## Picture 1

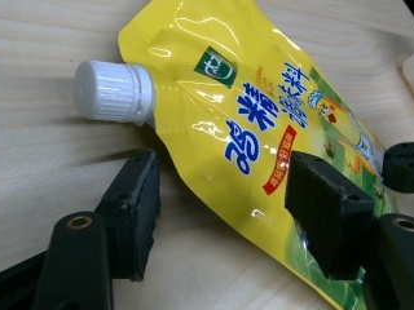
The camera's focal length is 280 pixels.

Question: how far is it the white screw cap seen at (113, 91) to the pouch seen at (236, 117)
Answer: The distance is about 1.9 inches.

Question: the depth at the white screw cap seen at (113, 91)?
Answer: The white screw cap seen at (113, 91) sits about 3.9 inches away.

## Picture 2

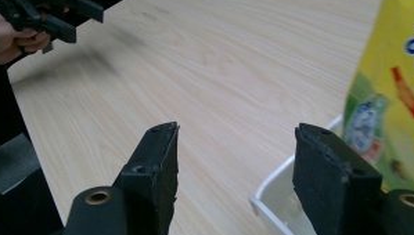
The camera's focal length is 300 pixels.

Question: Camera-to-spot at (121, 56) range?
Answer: Estimated at 18.8 inches.

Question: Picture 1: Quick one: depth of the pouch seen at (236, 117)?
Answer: 4.5 inches.

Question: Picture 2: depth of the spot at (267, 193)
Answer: I'd estimate 7.6 inches.

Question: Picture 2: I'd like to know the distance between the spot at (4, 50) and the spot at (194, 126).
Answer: The distance is about 13.2 inches.

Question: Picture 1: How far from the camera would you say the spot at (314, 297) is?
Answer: Maybe 5.5 inches.

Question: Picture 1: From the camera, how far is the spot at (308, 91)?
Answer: About 7.0 inches from the camera.

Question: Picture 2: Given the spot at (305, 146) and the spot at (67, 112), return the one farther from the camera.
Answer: The spot at (67, 112), I'd say.

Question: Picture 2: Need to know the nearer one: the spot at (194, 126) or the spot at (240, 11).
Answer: Looks like the spot at (194, 126).

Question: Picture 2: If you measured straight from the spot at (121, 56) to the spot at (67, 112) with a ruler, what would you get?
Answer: It's about 4.9 inches.

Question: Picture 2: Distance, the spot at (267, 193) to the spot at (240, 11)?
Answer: Straight line: 13.5 inches.

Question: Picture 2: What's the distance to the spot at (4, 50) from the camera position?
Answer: I'd say 17.7 inches.

